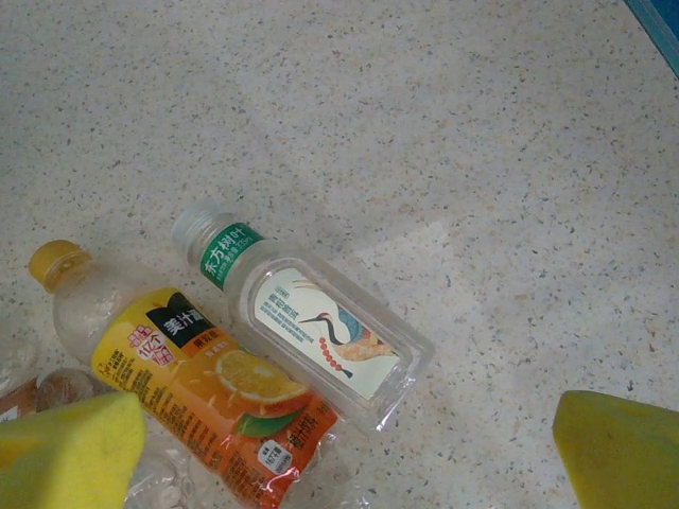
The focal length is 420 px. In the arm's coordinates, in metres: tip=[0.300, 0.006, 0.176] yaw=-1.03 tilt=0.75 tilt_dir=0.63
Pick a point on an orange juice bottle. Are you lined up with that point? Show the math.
Orange juice bottle: pixel (203, 392)
Where the gripper would land if lowered vertically: (366, 396)
Gap right in the image ≈ -0.080 m
Gap up in the image ≈ 0.001 m
Image right, in the arm's axes = (cos(yaw), sin(yaw)) = (cos(-1.03), sin(-1.03)) = (0.515, -0.857)
Image up, in the arm's axes = (-sin(yaw), cos(yaw)) = (0.857, 0.515)
Move = gap right × image right + gap up × image up = -0.080 × (0.515, -0.857) + 0.001 × (0.857, 0.515) = (-0.040, 0.069) m
Goal = tip + move = (0.300, 0.006) + (-0.040, 0.069) = (0.260, 0.075) m
Distance to move = √((-0.040)² + 0.069²) = 0.080 m
Lined up (within 0.02 m)? 0.080 ≥ 0.02, so no
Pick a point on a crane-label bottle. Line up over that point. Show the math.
Crane-label bottle: pixel (319, 333)
Where the gripper would land if lowered vertically: (366, 396)
Gap right in the image ≈ -0.022 m
Gap up in the image ≈ 0.030 m
Image right, in the arm's axes = (cos(yaw), sin(yaw)) = (cos(-1.03), sin(-1.03)) = (0.515, -0.857)
Image up, in the arm's axes = (-sin(yaw), cos(yaw)) = (0.857, 0.515)
Move = gap right × image right + gap up × image up = -0.022 × (0.515, -0.857) + 0.030 × (0.857, 0.515) = (0.014, 0.034) m
Goal = tip + move = (0.300, 0.006) + (0.014, 0.034) = (0.314, 0.040) m
Distance to move = √(0.014² + 0.034²) = 0.037 m
Lined up already (within 0.02 m)? 0.037 ≥ 0.02, so no
